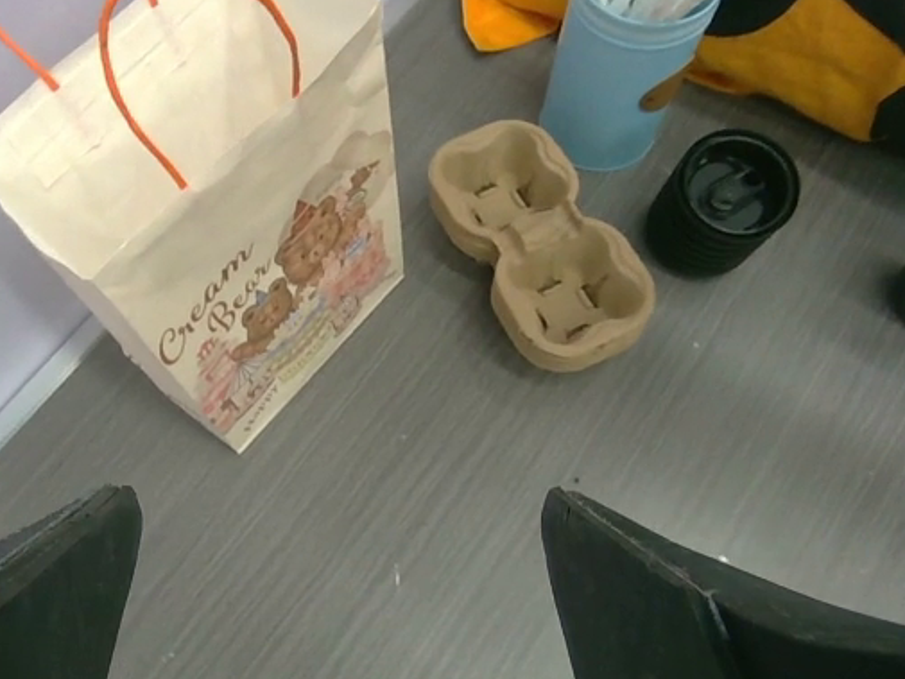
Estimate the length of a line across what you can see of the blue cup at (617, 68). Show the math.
Real size ≈ 10.0 cm
Edge pixels: (555, 53), (677, 83)
Size in pixels = √((677 − 555)² + (83 − 53)²) = 126 px
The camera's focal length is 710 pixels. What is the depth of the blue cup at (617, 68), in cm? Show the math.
Depth = focal length × real size / size in pixels = 710 × 10.0 / 126 = 56.3 cm
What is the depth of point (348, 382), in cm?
58.5
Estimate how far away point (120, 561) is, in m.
0.14
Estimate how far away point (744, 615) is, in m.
0.08
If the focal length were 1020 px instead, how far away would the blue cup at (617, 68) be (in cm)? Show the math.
Depth = focal length × real size / size in pixels = 1020 × 10.0 / 126 = 81.0 cm
